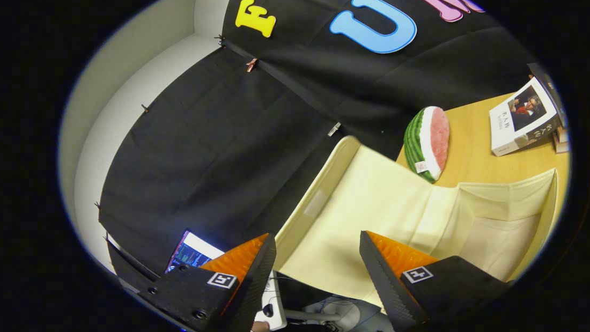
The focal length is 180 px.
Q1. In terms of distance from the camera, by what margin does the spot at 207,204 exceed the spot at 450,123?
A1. 43.6 cm

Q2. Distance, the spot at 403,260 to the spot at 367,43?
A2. 76.7 cm

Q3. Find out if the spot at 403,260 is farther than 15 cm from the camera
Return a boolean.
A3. false

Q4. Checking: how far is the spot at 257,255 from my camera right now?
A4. 10.6 cm

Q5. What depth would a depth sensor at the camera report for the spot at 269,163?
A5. 93.7 cm

